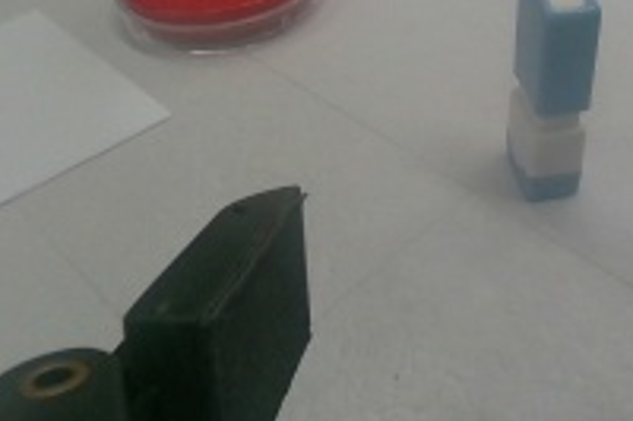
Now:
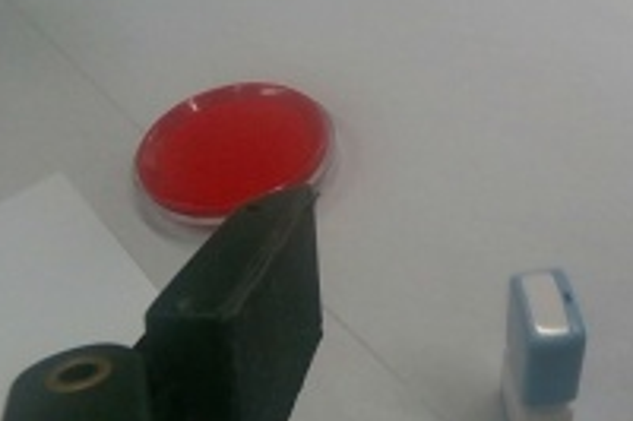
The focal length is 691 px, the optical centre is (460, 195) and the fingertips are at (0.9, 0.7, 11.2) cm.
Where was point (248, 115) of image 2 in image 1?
out of view
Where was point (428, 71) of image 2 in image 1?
out of view
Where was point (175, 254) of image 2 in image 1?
[161, 65]
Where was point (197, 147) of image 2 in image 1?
out of view
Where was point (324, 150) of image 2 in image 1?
out of view
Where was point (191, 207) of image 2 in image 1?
[179, 21]
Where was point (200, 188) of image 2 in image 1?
[188, 5]
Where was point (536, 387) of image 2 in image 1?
[548, 94]
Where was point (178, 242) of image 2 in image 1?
[163, 57]
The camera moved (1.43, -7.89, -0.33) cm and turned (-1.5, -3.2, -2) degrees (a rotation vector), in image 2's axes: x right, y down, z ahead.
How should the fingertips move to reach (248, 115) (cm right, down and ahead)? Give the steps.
In image 1: out of view, so can't triangulate
Depth by eye ≈ 29.1 cm
Right of the camera = (x - centre x) · depth / focal length = (248 - 460) · 29.1 / 691 = -8.9 cm
Down from the camera = (y - centre y) · depth / focal length = (115 - 195) · 29.1 / 691 = -3.4 cm
From the fingertips = (right, down, depth) - fingertips = (-8.9, -3.4, 29.1) - (0.9, 0.7, 11.2) = (-9.8, -4.1, 17.9) cm
Between the fingers? no
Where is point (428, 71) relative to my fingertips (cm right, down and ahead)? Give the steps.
In image 1: out of view, so can't triangulate
Depth by eye ≈ 33.0 cm
Right of the camera = (x - centre x) · depth / focal length = (428 - 460) · 33.0 / 691 = -1.5 cm
Down from the camera = (y - centre y) · depth / focal length = (71 - 195) · 33.0 / 691 = -5.9 cm
From the fingertips = (right, down, depth) - fingertips = (-1.5, -5.9, 33.0) - (0.9, 0.7, 11.2) = (-2.4, -6.6, 21.8) cm
Between the fingers? no
